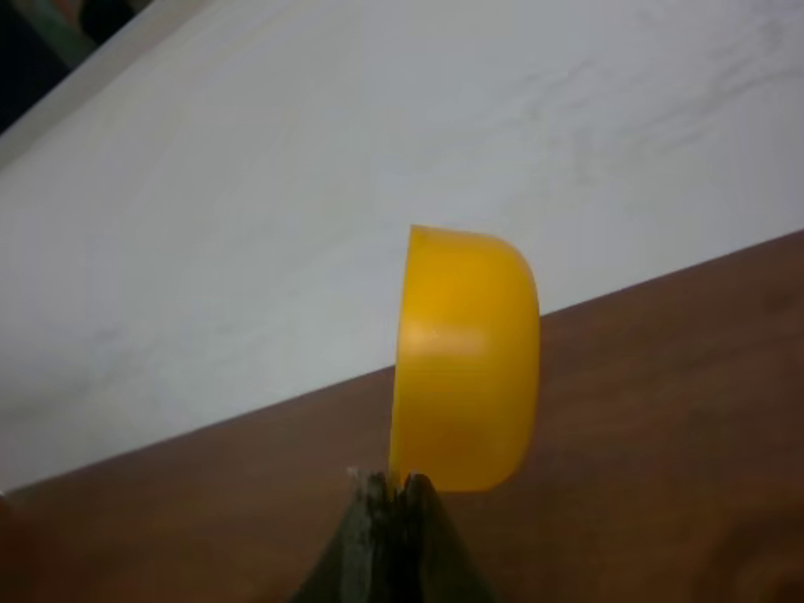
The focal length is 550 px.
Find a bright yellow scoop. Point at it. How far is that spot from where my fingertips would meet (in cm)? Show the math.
Where the fingertips would meet: at (401, 500), depth ≈ 9.5 cm
Bright yellow scoop: at (464, 401), depth ≈ 10.6 cm
Ahead = object depth - fingertip depth = 10.6 - 9.5 = 1.1 cm
Right of the fingertips ≈ 1.2 cm
Down from the fingertips ≈ -1.5 cm
Straight-line distance = √(ahead² + right² + down²) = √(1.1² + 1.2² + (-1.5)²) = 2.2 cm
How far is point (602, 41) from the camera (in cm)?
36.9
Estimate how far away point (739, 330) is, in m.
0.390
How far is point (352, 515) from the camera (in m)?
0.075
